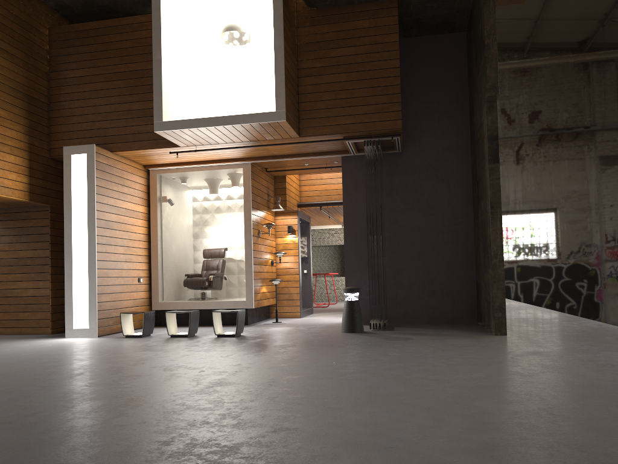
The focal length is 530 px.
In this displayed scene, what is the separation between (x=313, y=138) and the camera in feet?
28.0

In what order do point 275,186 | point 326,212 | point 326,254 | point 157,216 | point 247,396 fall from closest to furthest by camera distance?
1. point 247,396
2. point 157,216
3. point 275,186
4. point 326,212
5. point 326,254

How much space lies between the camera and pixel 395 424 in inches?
119

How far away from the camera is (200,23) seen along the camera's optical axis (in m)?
9.45

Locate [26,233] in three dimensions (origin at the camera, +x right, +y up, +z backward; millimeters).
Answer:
(-4923, 439, -9308)

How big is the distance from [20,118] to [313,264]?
1285 centimetres

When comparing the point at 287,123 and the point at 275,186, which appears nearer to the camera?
the point at 287,123

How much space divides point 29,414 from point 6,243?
6.96 metres

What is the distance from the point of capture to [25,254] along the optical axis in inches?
366

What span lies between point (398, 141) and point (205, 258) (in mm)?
4966

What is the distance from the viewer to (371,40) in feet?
27.1

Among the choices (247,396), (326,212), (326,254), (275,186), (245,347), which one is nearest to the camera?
(247,396)

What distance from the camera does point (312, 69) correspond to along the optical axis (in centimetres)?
842

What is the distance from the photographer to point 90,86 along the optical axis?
9.16 m

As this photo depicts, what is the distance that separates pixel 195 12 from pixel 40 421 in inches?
313

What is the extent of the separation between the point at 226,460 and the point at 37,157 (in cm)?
813

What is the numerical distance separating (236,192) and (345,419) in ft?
29.6

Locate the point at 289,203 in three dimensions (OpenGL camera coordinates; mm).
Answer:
(-420, 1225, -11820)

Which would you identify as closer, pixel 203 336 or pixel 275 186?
pixel 203 336

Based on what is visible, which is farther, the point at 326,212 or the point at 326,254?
the point at 326,254

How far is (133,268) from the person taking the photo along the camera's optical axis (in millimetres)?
9608

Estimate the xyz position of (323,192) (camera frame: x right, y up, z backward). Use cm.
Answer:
(34, 159, -1279)

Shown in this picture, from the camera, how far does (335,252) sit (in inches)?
792
